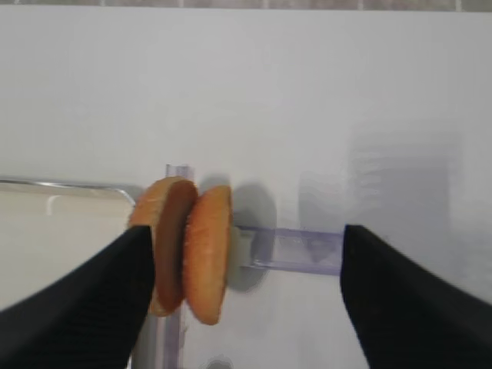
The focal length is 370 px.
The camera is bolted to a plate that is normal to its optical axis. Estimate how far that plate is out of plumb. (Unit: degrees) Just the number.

81

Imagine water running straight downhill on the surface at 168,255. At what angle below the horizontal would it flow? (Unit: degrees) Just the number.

84

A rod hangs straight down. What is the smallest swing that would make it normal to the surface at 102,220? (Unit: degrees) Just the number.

0

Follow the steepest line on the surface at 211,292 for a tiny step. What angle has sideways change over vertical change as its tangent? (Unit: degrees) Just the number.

69

